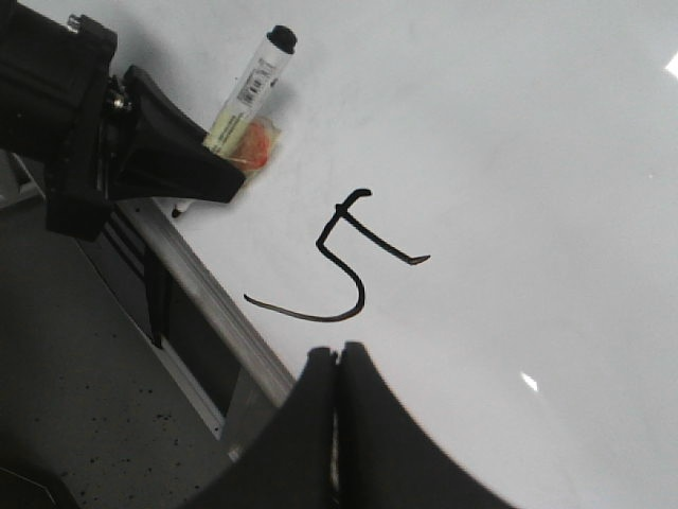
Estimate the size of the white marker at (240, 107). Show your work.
Physical span ≈ 7.7 cm
Edge pixels: (214, 153), (288, 29)
Span in the image = sqrt((288 - 214)^2 + (153 - 29)^2) = 144 px
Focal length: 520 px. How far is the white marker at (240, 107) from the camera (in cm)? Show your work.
Depth = focal length * physical span / span in the image = 520 * 7.7 / 144 = 27.8 cm
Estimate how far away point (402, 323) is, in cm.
27.7
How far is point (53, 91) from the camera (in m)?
0.228
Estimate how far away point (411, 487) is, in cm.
6.4
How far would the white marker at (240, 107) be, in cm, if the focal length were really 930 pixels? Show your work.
Depth = focal length * physical span / span in the image = 930 * 7.7 / 144 = 49.7 cm
